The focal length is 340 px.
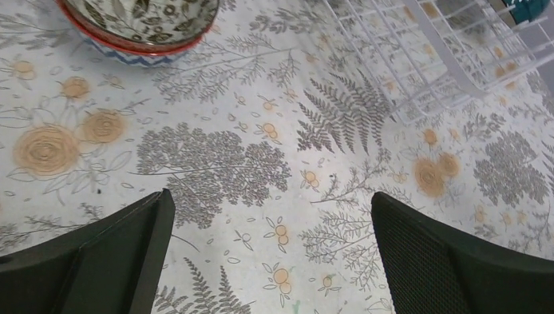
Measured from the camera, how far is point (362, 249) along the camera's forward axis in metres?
0.317

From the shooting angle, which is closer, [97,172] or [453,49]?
[97,172]

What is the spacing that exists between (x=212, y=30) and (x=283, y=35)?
0.081 metres

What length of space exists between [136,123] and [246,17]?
6.75 inches

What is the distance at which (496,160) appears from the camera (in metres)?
0.448

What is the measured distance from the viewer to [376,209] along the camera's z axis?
0.141 meters

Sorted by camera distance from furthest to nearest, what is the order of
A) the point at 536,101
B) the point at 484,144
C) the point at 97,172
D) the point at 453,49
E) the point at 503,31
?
the point at 503,31, the point at 536,101, the point at 453,49, the point at 484,144, the point at 97,172

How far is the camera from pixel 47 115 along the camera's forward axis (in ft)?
0.824

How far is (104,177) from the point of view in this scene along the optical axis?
0.252 m

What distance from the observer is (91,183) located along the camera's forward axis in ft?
0.808

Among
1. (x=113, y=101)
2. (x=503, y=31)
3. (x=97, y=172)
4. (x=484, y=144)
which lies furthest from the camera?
(x=503, y=31)

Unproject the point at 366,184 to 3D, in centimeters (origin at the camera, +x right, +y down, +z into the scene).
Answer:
(9.0, 2.8, 34.7)

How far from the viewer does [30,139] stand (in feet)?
0.791

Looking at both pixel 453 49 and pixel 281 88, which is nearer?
pixel 281 88

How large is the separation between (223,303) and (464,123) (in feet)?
1.243

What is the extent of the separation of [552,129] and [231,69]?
523mm

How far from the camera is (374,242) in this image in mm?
325

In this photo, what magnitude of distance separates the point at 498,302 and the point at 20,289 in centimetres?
8.7

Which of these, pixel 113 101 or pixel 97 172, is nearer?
pixel 97 172

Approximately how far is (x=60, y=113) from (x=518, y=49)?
69.5 centimetres

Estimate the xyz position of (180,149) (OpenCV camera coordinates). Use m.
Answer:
(-0.080, -0.006, 0.283)

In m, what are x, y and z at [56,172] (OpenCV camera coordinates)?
(-0.156, 0.011, 0.240)

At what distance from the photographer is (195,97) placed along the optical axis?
12.05 inches
